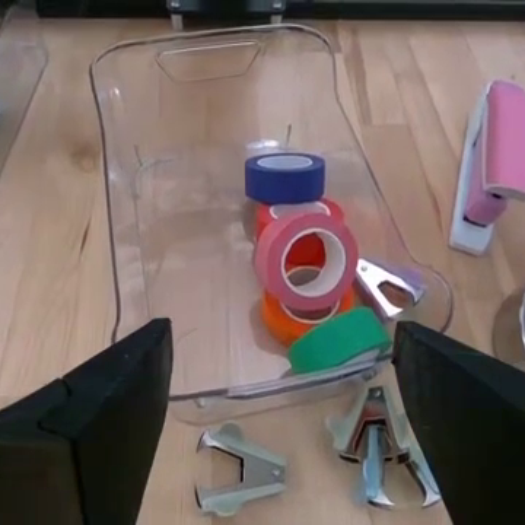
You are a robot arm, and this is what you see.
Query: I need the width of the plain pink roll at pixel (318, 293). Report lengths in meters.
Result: Close to 0.064 m.
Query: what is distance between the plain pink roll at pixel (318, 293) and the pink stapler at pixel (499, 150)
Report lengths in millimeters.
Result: approx 175 mm
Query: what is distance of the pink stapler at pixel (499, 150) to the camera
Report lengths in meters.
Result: I'd estimate 0.338 m.
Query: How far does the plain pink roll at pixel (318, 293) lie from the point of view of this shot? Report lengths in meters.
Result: It's roughly 0.294 m from the lens.
